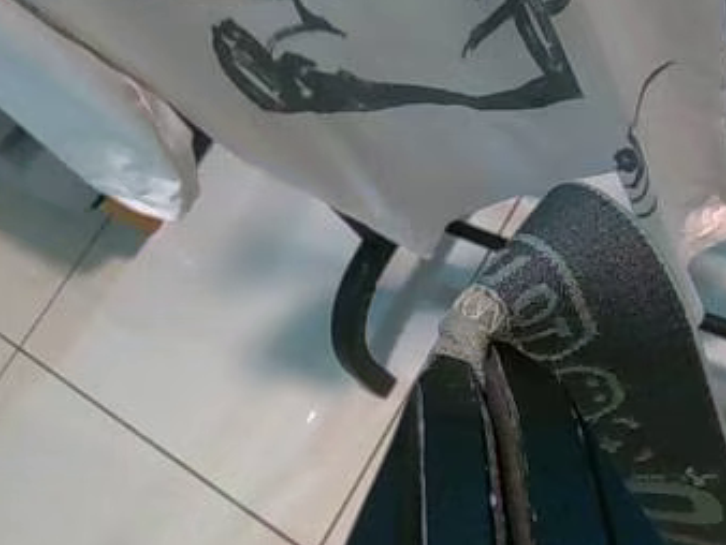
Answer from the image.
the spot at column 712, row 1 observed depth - 40.6 centimetres
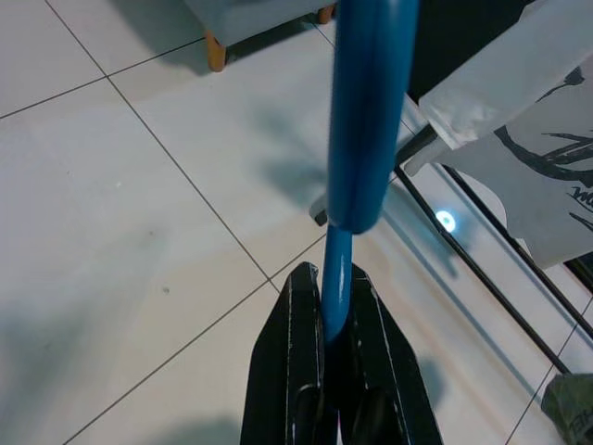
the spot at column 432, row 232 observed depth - 90.2 centimetres
